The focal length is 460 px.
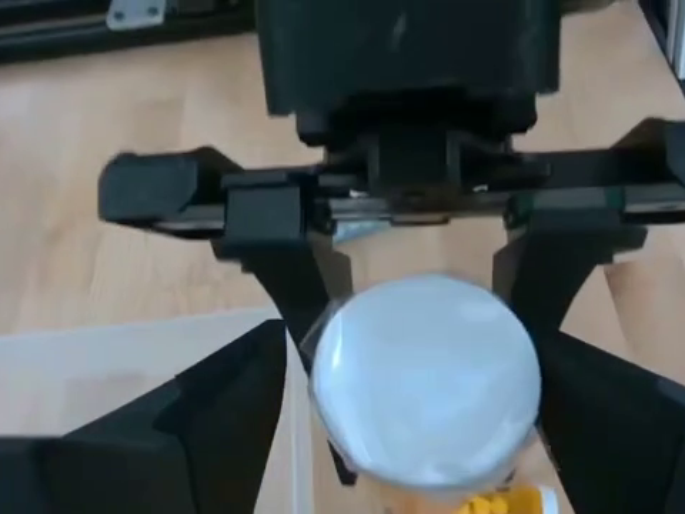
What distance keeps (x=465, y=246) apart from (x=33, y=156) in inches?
13.49

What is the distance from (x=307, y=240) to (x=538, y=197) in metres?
0.061

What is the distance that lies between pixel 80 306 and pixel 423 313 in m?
0.287

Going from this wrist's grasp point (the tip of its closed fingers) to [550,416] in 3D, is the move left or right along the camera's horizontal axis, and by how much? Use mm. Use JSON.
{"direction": "right", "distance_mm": 26}

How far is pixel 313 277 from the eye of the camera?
4.91 inches

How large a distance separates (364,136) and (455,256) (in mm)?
186

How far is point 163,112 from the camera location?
1.236 ft

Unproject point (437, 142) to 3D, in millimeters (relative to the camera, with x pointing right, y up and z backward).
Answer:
(23, 28, -110)

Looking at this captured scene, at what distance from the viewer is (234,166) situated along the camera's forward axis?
14.1 cm

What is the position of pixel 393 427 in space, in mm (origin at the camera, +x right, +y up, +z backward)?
(9, -31, -83)

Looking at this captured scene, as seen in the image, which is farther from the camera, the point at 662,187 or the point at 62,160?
the point at 62,160

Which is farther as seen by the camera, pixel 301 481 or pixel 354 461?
pixel 301 481

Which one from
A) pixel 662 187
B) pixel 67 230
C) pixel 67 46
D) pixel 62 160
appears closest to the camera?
pixel 662 187

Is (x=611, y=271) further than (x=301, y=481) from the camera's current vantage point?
Yes

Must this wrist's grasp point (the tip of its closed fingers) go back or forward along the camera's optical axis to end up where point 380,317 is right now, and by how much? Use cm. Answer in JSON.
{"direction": "back", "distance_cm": 1.7}

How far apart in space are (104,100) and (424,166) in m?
0.371

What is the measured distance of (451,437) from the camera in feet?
0.264

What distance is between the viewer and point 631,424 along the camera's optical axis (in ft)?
0.214

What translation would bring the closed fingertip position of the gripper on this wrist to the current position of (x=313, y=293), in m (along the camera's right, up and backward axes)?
(-0.022, 0.010, -0.019)

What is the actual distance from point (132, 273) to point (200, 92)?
16.2cm

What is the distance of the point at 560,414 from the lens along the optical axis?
0.276 feet

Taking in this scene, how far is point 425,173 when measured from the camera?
112 mm

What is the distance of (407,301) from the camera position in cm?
9.3

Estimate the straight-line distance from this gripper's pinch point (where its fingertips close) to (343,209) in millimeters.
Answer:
46

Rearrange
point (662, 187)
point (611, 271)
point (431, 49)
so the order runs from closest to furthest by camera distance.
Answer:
point (431, 49) < point (662, 187) < point (611, 271)

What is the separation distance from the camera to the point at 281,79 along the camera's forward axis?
0.244 ft

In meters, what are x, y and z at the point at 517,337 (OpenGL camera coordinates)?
(0.033, -0.015, -0.087)
